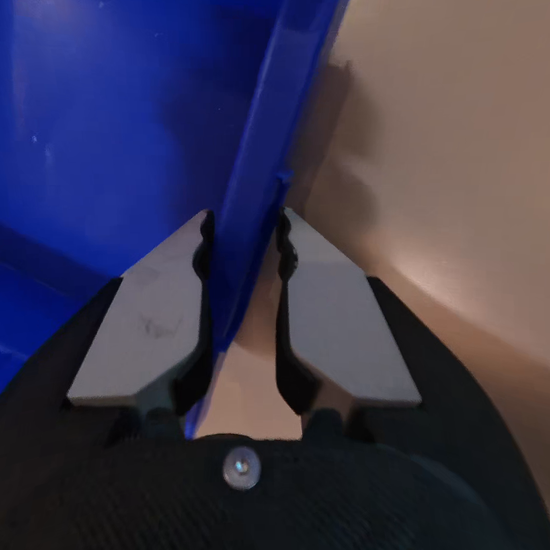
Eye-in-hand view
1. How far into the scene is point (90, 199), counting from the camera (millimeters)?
About 177mm
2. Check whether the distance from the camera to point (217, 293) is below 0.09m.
No
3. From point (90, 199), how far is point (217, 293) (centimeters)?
About 11.1cm
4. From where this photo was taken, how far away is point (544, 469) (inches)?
About 7.4in
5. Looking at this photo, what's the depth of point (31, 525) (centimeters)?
About 4.5cm
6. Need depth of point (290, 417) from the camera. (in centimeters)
About 21.1cm
